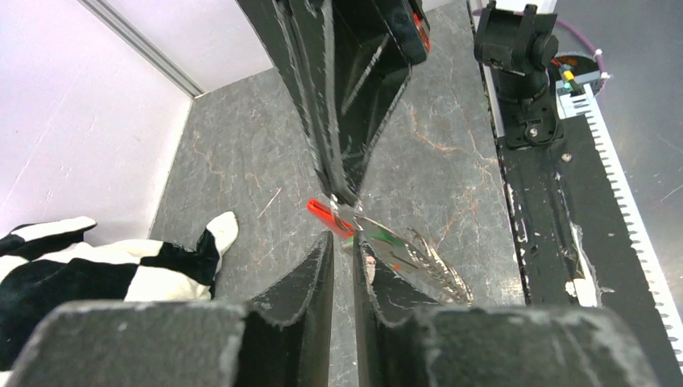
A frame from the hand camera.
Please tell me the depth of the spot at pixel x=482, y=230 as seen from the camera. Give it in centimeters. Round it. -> 45 cm or so.
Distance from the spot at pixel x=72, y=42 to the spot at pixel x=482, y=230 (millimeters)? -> Somewhere around 844 mm.
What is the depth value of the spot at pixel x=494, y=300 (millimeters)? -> I'd estimate 412 mm.
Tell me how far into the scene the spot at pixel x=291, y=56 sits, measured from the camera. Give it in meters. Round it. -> I'd estimate 0.14 m.
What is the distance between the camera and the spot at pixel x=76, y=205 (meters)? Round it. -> Maybe 0.66 m.
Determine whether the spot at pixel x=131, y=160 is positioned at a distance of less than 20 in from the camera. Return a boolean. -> false
